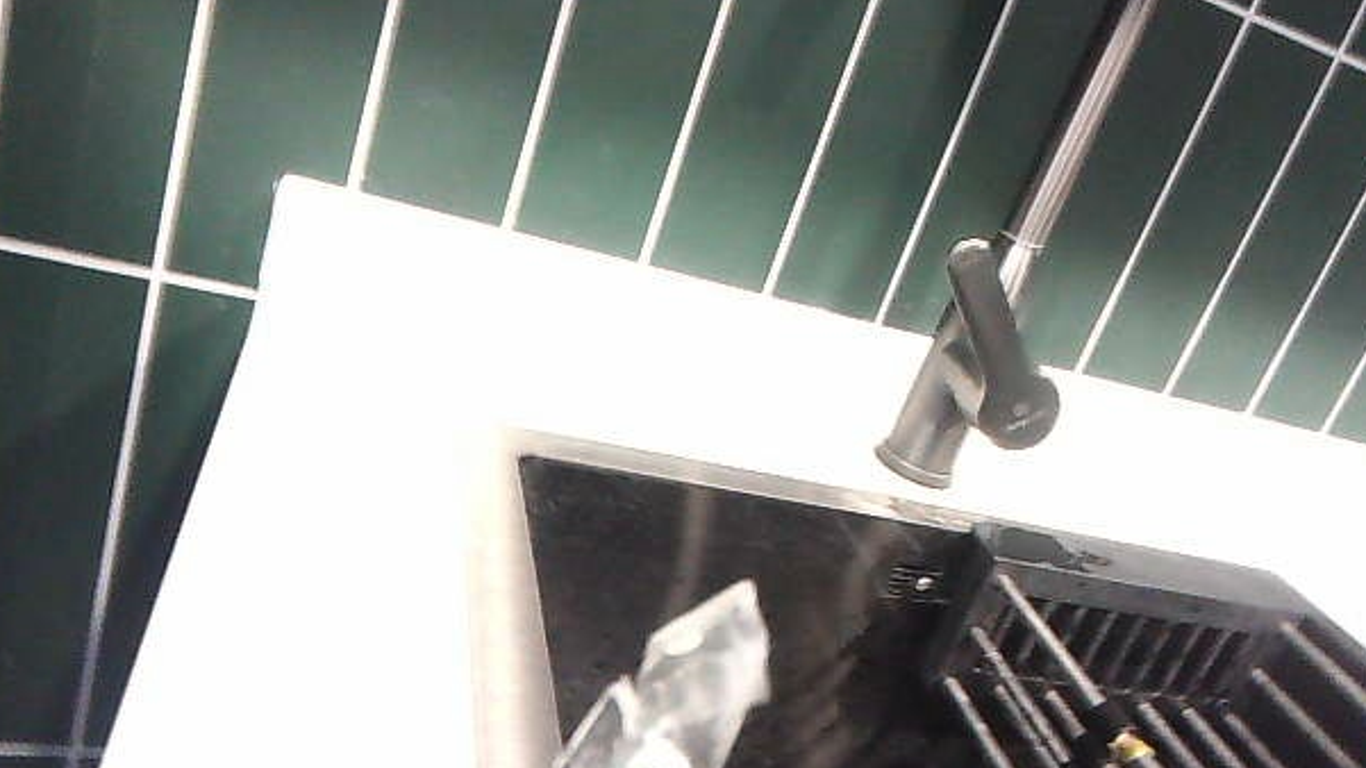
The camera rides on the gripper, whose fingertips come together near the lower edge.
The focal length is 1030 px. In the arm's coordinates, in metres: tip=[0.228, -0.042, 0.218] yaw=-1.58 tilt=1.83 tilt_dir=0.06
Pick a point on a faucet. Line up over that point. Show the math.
Faucet: pixel (983, 382)
Where the gripper would land: below the image
Error right in the image ≈ 0.146 m
Error up in the image ≈ 0.394 m
Image right, in the arm's axes = (cos(yaw), sin(yaw)) = (cos(-1.58), sin(-1.58)) = (-0.009, -1.000)
Image up, in the arm's axes = (-sin(yaw), cos(yaw)) = (1.000, -0.009)
Move = error right * image right + error up * image up = 0.146 * (-0.009, -1.000) + 0.394 * (1.000, -0.009) = (0.393, -0.150) m
Goal = tip + move = (0.228, -0.042) + (0.393, -0.150) = (0.621, -0.192) m
Length of the move = sqrt(0.393^2 + (-0.150)^2) = 0.421 m
Already lined up (within 0.02 m)? 0.421 >= 0.02, so no
